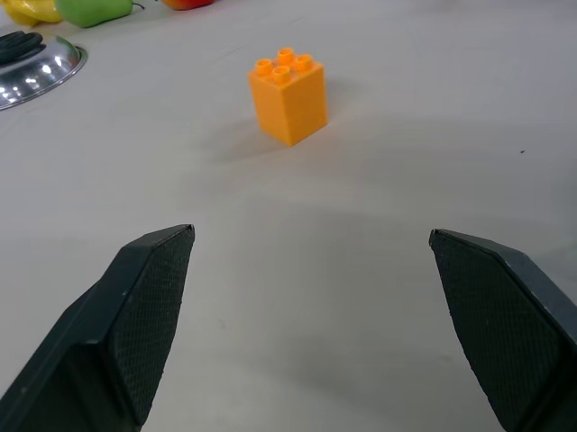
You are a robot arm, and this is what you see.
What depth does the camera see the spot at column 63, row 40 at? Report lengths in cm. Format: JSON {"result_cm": 38.0}
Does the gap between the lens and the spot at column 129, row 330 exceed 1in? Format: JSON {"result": true}
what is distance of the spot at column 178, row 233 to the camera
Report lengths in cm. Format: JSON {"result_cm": 9.1}
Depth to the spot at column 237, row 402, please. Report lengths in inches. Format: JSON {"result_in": 4.2}
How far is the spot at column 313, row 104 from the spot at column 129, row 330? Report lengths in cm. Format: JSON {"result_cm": 18.0}
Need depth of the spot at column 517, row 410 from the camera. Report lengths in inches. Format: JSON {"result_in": 2.6}
